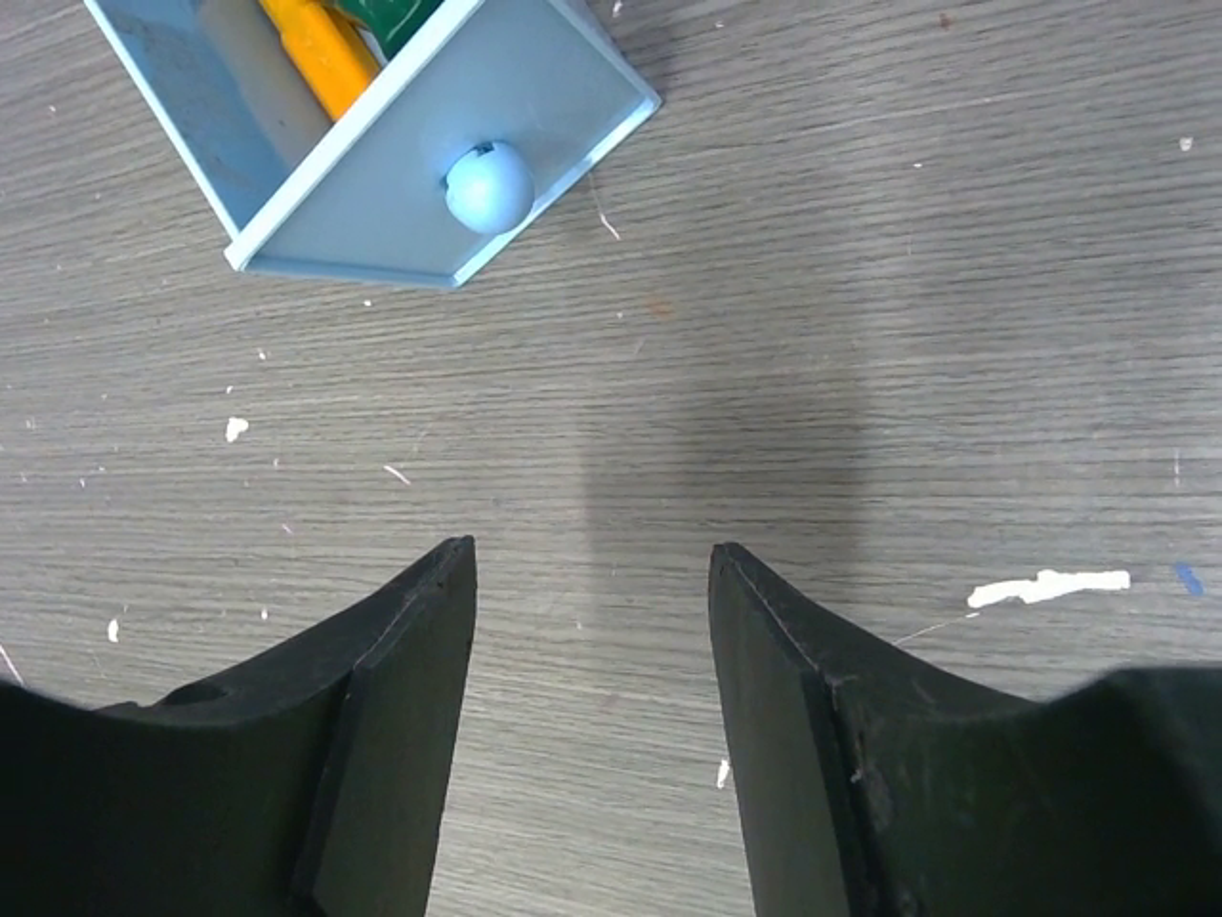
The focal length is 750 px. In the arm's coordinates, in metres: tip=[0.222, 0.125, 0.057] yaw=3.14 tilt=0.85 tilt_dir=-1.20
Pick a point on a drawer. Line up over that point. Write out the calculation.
Drawer: at (312, 195)
Where the gripper would land: (664, 518)
Gap right in the picture ≈ -0.042 m
Gap up in the picture ≈ 0.068 m
Picture right, in the arm's axes = (cos(yaw), sin(yaw)) = (cos(3.14), sin(3.14)) = (-1.000, 0.002)
Picture up, in the arm's axes = (-sin(yaw), cos(yaw)) = (-0.002, -1.000)
Move = gap right × picture right + gap up × picture up = -0.042 × (-1.000, 0.002) + 0.068 × (-0.002, -1.000) = (0.042, -0.068) m
New position = tip + move = (0.222, 0.125) + (0.042, -0.068) = (0.264, 0.057) m
Length of the move = √(0.042² + (-0.068)²) = 0.080 m
Lined up to begin with (within 0.02 m)? 0.080 ≥ 0.02, so no
